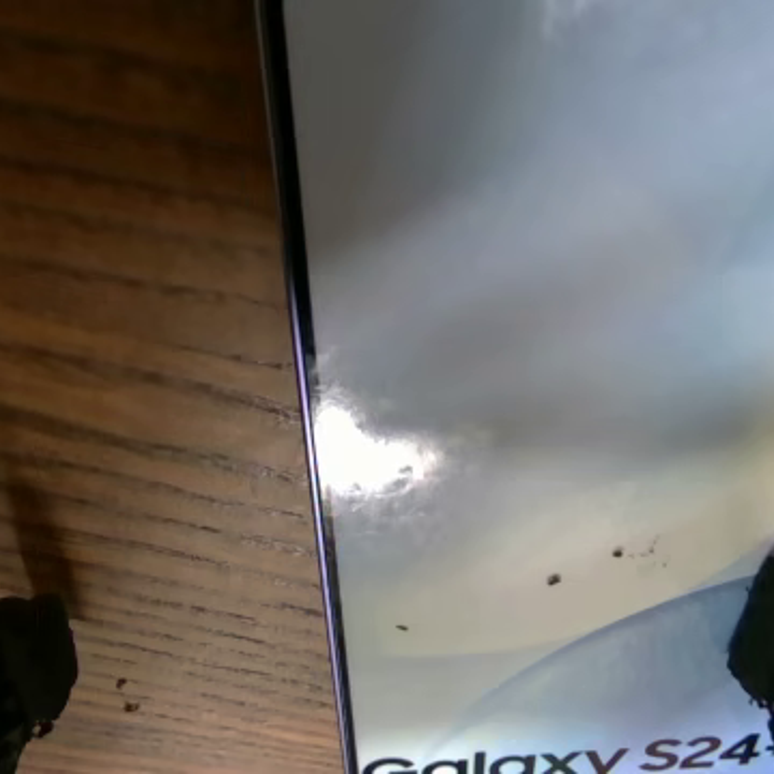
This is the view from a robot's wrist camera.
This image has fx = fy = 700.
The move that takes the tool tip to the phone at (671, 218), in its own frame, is 3.2 centimetres to the right, 5.6 centimetres up and 0.3 centimetres forward.
